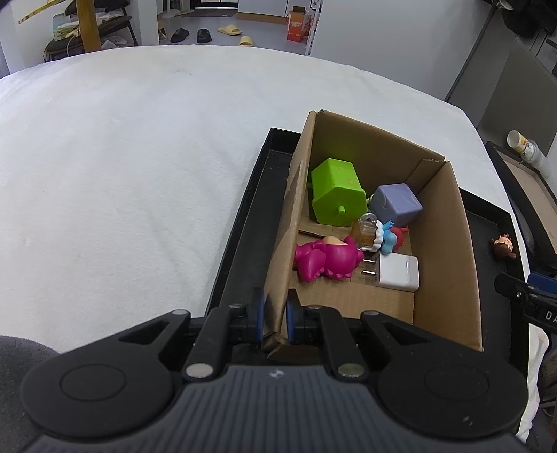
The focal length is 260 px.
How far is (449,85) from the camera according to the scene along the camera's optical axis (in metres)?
1.112

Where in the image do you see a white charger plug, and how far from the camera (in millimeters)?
[397, 272], 210 millimeters

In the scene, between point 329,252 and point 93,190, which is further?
point 93,190

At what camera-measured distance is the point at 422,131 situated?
39.5 cm

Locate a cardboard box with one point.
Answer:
(449,244)

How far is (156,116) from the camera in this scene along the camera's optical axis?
12.66 inches

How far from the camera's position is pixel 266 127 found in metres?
0.327

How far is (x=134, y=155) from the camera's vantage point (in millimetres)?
275

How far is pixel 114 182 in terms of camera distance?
250mm

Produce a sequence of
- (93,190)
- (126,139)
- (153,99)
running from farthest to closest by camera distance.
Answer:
(153,99) > (126,139) > (93,190)

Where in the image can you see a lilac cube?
(397, 204)

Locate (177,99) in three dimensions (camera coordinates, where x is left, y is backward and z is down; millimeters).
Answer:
(154, -349, -211)

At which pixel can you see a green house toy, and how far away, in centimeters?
[336, 197], 21.4 centimeters

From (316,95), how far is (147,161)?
0.970 ft

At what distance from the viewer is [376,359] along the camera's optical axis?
0.071 meters

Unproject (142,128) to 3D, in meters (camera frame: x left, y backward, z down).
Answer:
(0.183, -0.305, -0.146)

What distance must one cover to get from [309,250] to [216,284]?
7.6 cm

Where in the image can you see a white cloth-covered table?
(122, 174)

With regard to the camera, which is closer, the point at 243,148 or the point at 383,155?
the point at 383,155

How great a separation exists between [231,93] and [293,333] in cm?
38.3

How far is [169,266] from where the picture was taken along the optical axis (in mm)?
207

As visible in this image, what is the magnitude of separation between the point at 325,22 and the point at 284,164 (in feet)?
4.397
